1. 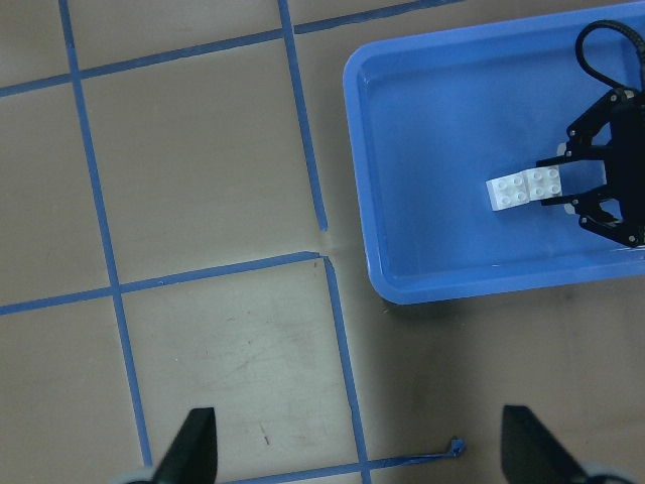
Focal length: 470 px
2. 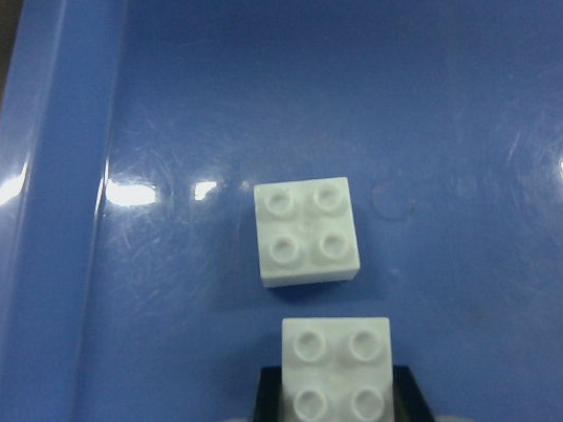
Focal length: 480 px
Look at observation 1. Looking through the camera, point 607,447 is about 20 inches away.
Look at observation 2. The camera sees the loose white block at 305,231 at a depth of 6 inches.
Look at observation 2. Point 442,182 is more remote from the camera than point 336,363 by 2 inches.
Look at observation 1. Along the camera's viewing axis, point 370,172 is 19 inches out.
